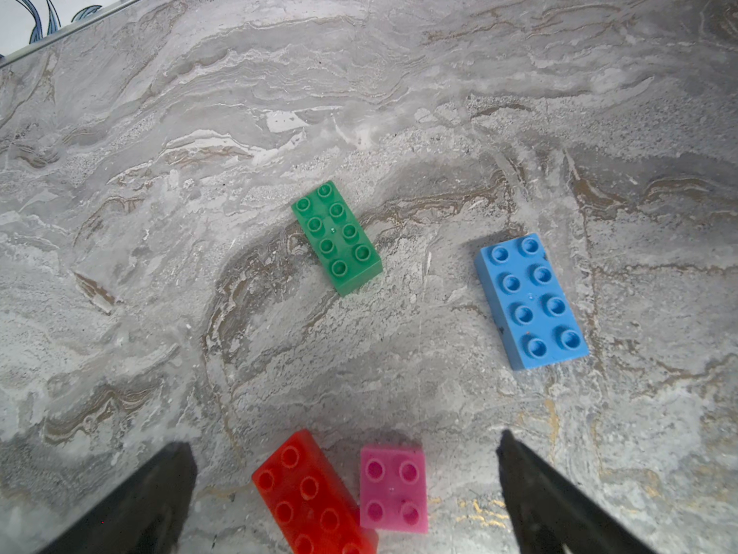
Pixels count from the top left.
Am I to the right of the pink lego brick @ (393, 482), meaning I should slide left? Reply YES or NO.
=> NO.
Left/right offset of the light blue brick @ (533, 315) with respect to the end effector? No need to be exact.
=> Around 10cm right.
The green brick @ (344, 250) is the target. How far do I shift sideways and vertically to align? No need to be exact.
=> The offset is 0cm left and 1cm up.
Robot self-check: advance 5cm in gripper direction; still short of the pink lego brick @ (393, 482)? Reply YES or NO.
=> NO.
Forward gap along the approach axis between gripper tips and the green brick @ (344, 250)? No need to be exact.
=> It's 12cm.
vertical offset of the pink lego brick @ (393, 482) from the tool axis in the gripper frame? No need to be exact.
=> Moving 7cm down aligns it.
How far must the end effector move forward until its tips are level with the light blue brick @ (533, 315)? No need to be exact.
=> 8cm.
